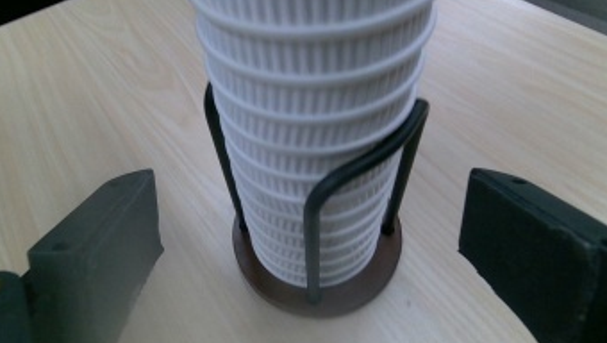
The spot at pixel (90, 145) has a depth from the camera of 12.4 in.
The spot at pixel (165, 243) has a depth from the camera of 10.2 in.
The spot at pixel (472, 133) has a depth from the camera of 12.2 in.
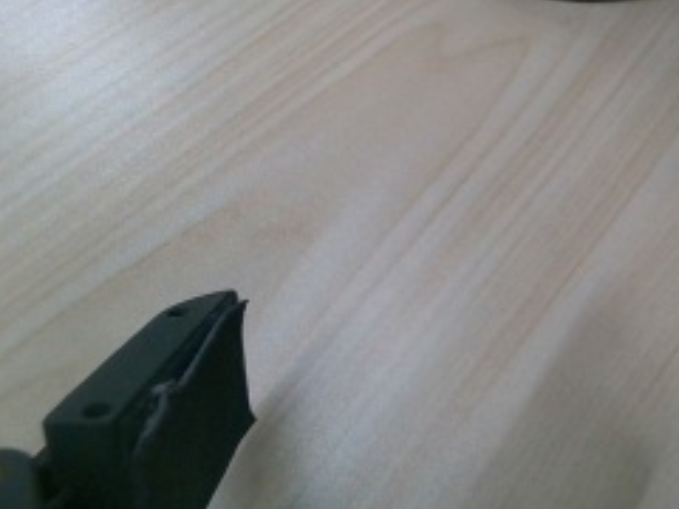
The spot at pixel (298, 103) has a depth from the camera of 6.1 in.
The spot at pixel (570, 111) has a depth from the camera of 5.8 in.
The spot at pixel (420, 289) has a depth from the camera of 5.0 in.
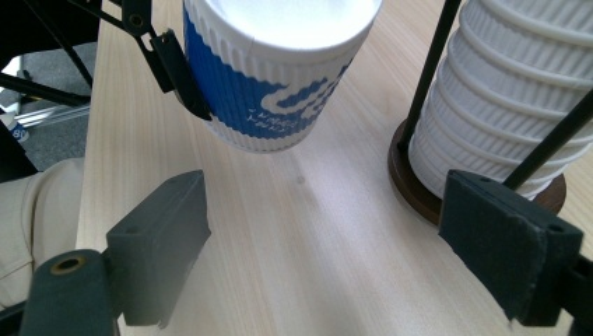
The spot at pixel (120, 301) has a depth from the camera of 2.6 in.
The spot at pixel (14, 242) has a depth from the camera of 10.7 in.
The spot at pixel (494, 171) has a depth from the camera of 5.9 in.
